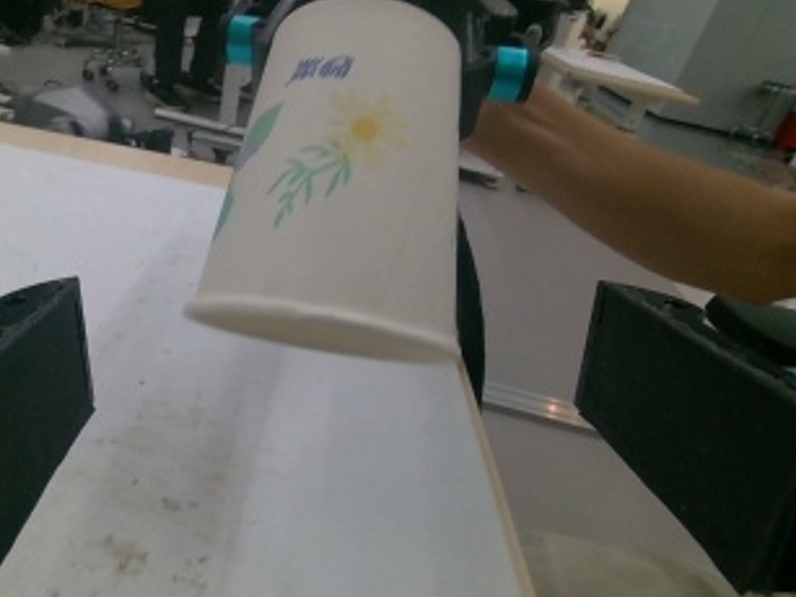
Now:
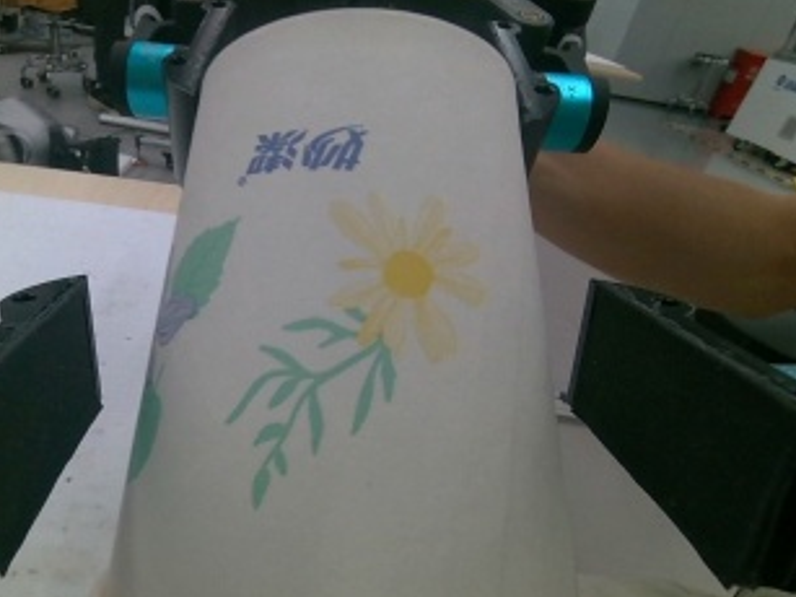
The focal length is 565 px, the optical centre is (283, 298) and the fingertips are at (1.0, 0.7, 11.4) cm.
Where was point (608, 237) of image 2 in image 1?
[615, 215]
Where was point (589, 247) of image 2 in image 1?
[598, 222]
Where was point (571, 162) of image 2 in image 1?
[577, 141]
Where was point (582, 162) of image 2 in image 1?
[588, 142]
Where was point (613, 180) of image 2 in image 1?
[621, 164]
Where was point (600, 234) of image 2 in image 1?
[608, 212]
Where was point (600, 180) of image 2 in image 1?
[608, 163]
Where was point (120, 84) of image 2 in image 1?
[222, 42]
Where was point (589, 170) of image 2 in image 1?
[598, 152]
